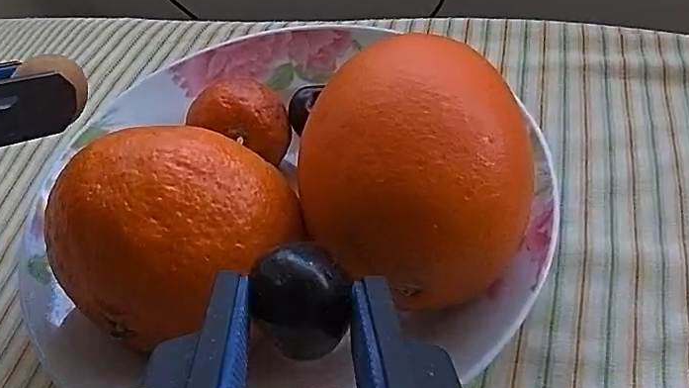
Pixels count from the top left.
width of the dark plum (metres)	0.023
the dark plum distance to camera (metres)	0.115
